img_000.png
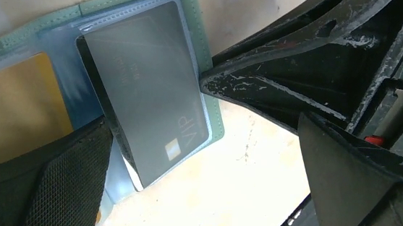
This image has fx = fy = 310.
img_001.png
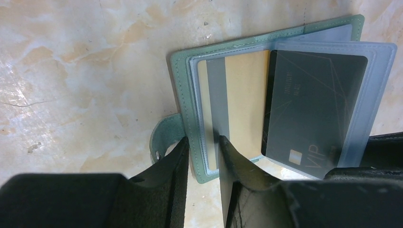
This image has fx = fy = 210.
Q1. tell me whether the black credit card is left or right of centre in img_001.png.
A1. right

